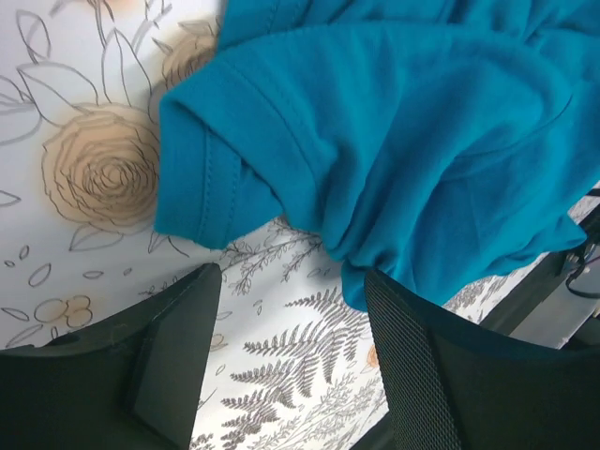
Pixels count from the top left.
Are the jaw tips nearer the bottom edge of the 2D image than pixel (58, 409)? No
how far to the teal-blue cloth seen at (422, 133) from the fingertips About 7.2 cm
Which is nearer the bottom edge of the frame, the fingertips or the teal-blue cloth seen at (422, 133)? The fingertips
